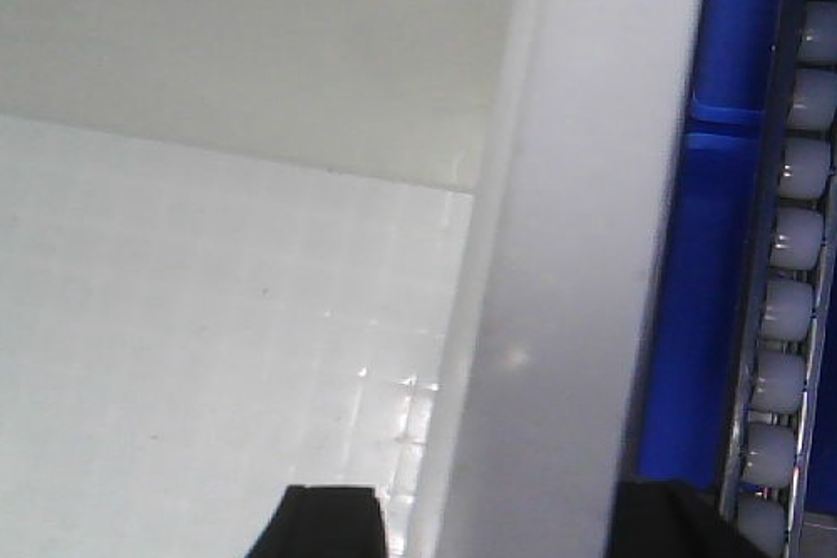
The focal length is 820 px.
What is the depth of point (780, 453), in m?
0.36
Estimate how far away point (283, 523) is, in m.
0.10
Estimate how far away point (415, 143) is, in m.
0.28
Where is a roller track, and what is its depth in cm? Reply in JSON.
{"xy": [797, 250], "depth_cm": 37.7}
